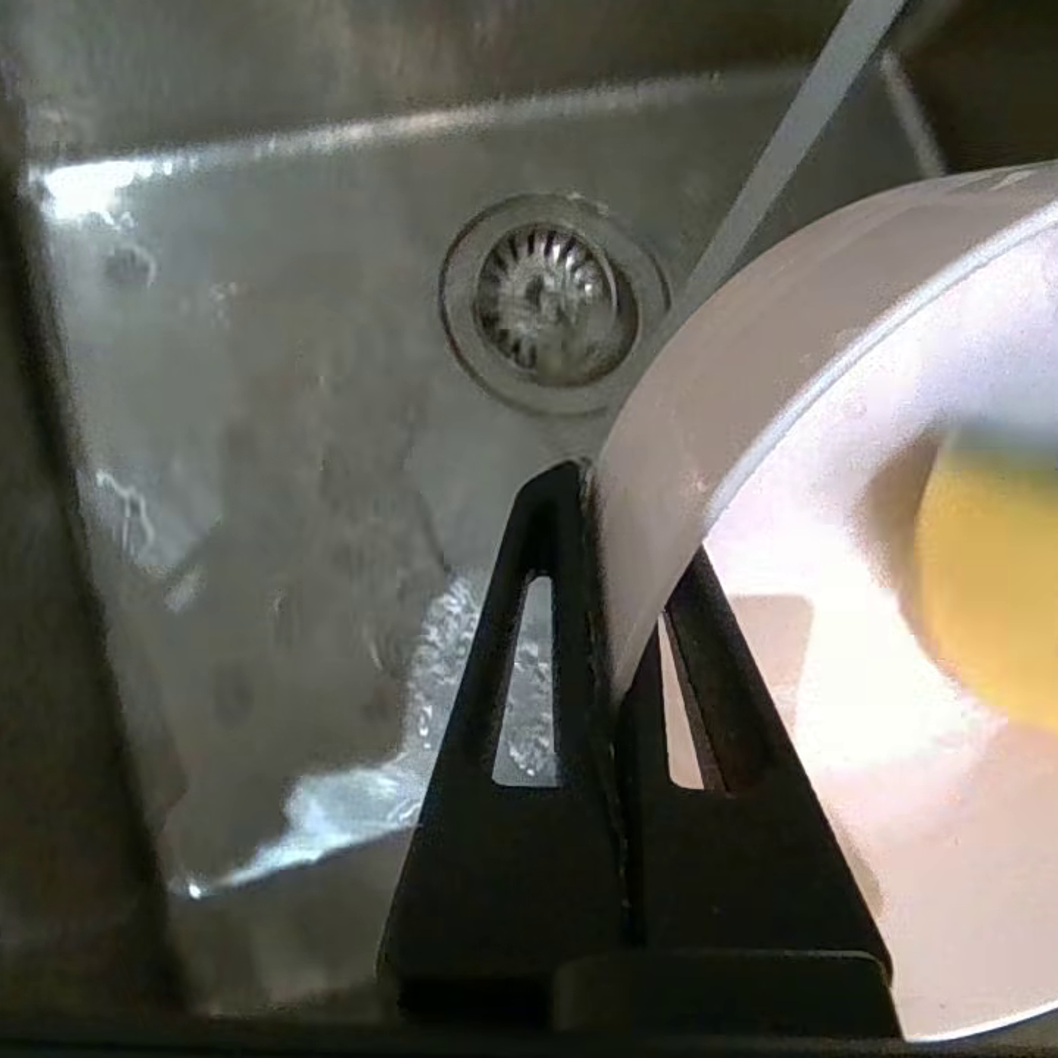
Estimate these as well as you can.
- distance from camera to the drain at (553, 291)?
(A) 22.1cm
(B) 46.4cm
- B
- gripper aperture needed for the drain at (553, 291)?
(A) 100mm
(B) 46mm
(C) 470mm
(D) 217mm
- A
